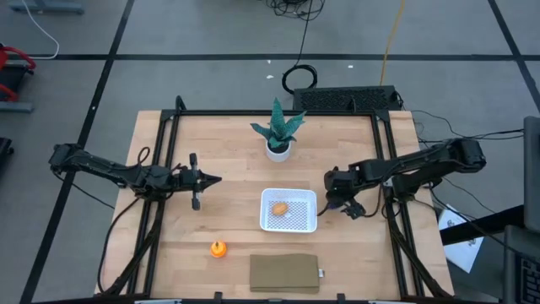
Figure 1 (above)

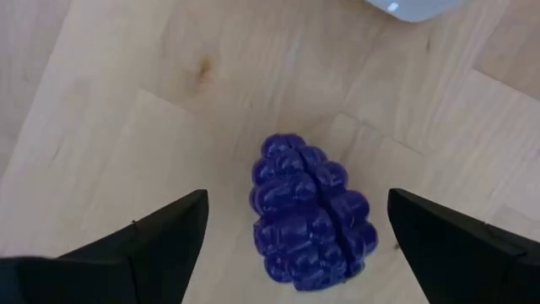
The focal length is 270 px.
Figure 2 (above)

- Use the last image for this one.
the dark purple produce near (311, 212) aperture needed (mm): 43
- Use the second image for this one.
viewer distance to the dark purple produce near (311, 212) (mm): 95
